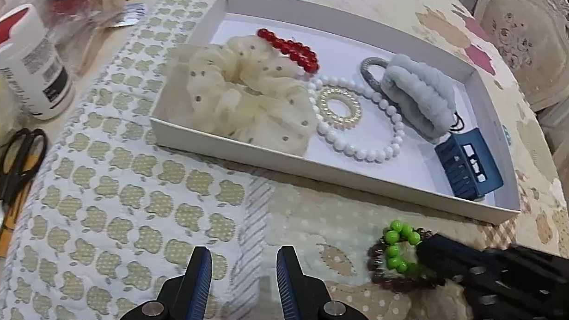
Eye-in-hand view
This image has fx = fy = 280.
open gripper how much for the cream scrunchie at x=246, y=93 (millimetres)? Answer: 94
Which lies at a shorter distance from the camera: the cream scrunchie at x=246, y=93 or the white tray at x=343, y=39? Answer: cream scrunchie
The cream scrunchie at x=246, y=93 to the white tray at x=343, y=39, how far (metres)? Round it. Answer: 0.18
